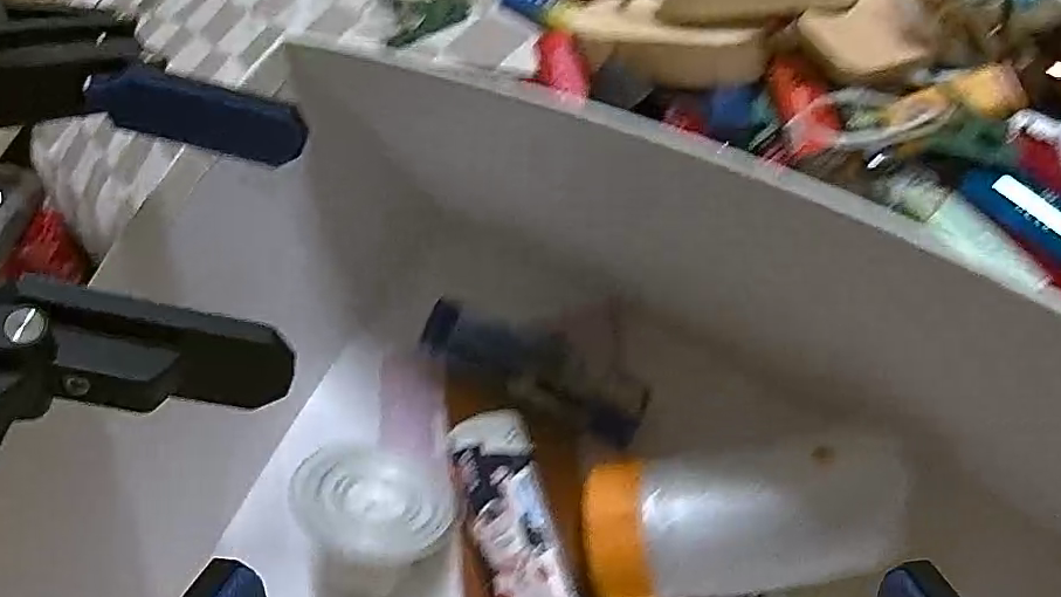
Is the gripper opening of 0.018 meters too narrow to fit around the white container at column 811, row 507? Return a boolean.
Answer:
true
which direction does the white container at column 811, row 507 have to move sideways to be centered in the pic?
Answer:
left
